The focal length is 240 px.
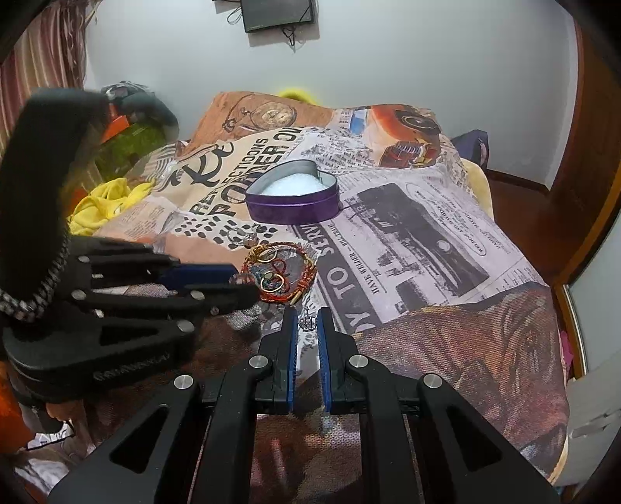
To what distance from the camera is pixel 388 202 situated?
251 millimetres

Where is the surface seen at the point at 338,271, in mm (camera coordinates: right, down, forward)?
(28, 12, 186)

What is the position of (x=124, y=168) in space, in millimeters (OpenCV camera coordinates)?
(-1240, -608, 1243)

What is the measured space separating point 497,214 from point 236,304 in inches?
61.79

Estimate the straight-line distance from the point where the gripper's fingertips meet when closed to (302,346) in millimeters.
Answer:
28

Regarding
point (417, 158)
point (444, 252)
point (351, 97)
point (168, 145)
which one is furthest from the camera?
point (351, 97)

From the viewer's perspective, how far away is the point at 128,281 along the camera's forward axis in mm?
120

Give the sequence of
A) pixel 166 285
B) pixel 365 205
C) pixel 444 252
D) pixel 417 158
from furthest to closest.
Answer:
1. pixel 417 158
2. pixel 365 205
3. pixel 444 252
4. pixel 166 285

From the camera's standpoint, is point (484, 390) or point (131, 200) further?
point (131, 200)

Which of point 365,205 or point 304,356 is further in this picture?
point 365,205

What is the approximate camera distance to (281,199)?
0.761 feet

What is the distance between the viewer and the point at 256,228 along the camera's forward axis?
0.256 m

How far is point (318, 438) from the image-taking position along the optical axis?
100 millimetres

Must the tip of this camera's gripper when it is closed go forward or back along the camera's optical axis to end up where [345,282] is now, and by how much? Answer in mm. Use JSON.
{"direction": "forward", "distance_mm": 49}

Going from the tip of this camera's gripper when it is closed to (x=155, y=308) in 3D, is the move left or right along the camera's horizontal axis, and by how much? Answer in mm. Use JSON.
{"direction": "left", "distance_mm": 64}

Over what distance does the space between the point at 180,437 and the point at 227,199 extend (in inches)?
11.48

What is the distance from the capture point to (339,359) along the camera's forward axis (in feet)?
0.270

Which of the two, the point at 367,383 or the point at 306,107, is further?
the point at 306,107

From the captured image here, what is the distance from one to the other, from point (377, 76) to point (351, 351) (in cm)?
148.4

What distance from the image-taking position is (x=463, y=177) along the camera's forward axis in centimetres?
37.7

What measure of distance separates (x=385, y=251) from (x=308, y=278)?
70 mm

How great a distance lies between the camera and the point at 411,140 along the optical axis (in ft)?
1.700

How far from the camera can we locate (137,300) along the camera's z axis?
0.085m

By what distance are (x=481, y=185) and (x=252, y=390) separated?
540mm

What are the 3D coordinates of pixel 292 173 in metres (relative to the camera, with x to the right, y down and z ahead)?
(-0.013, -0.109, 0.300)

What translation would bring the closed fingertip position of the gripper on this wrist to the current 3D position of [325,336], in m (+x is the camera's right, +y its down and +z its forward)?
(0.008, -0.003, -0.034)

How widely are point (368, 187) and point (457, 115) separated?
1.422 m
